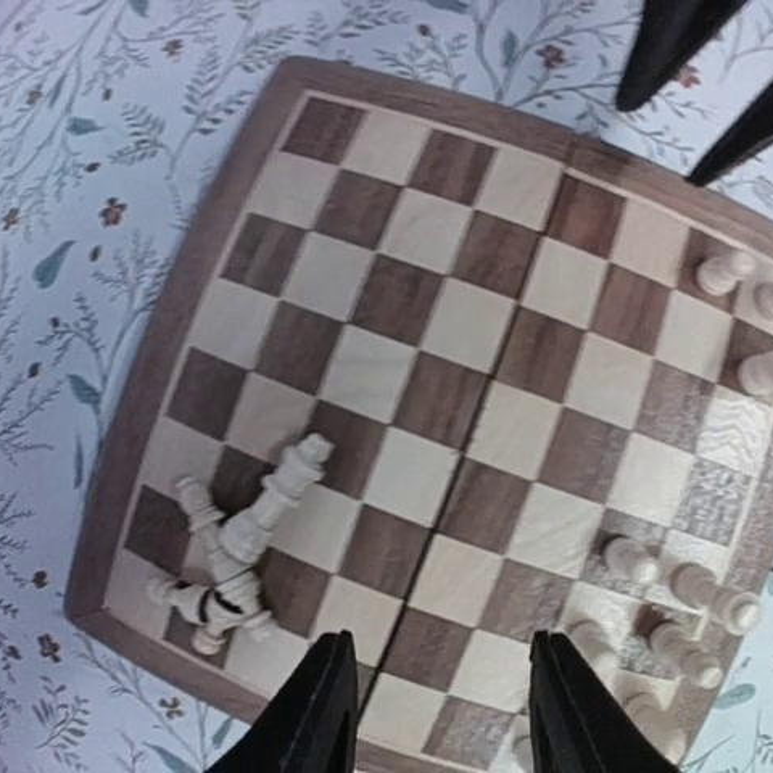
(1) In the direction the fingers point, how far is the pawn near column 720, row 272 ahead of the jaws?
A) 92mm B) 133mm
Solution: B)
(2) Figure out whether the pawn near column 720, row 272 lies left or right of the hand.
A) left B) right
Solution: B)
(3) How far to the left or right of where the gripper is pointing is the board near column 425, row 277?
Solution: 7mm left
(4) How far should the end effector advance along its axis to be level with the board near column 425, row 277?
A) 216mm B) 144mm
Solution: B)
(5) Determine the vertical component, in the gripper camera image, of the pawn near column 720, row 272's offset from the gripper's pointing line.
A) 41mm down B) 41mm up
Solution: B)
